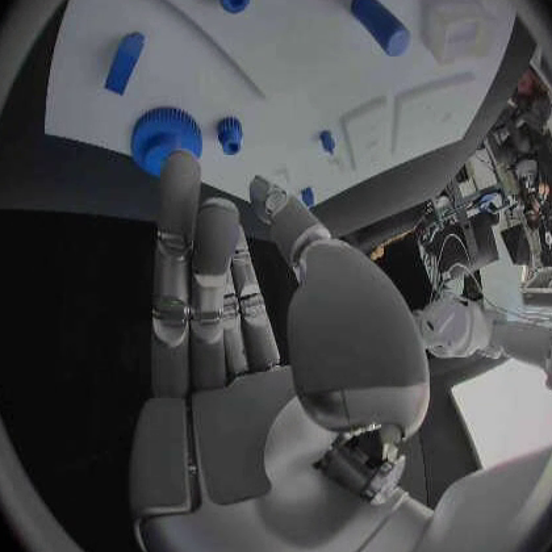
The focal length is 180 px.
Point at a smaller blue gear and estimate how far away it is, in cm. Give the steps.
Pixel: (230, 133)
Opposite edges: (230, 117), (230, 154)
Size in pixels = 154 - 117 = 37 px
Real size ≈ 2.6 cm
Distance = focal length × real size / size in pixels = 180 × 2.6 / 37 = 12.6 cm
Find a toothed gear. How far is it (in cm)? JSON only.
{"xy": [166, 136], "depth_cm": 10.3}
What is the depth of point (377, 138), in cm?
18.0
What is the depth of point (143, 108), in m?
0.09
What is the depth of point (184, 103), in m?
0.10
